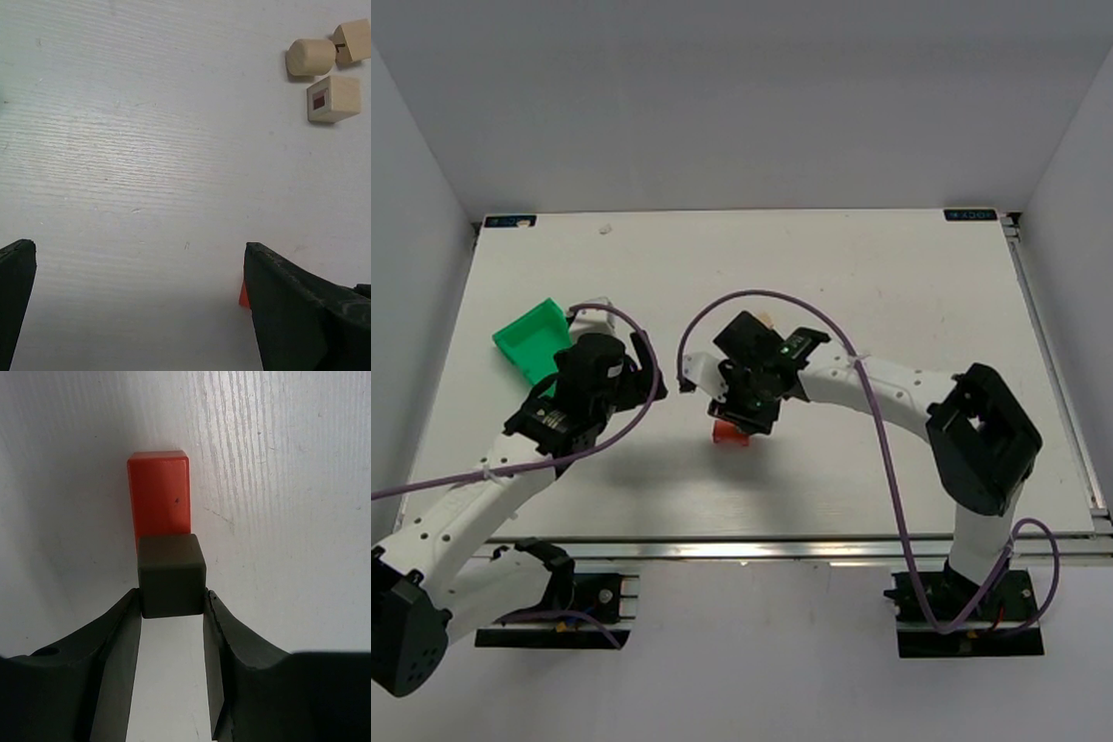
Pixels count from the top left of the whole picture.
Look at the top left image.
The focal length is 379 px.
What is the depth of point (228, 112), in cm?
31.3
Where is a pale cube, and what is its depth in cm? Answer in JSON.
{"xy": [356, 41], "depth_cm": 32.5}
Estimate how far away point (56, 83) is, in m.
0.281
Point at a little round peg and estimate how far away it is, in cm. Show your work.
Position in the image: (310, 57)
Opposite edges: (286, 57), (334, 57)
Size in the image = 334 - 286 = 48 px
Actual size ~ 3.9 cm
Distance from the camera = focal length * actual size / size in the image = 379 * 3.9 / 48 = 30.8 cm
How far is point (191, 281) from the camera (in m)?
0.298
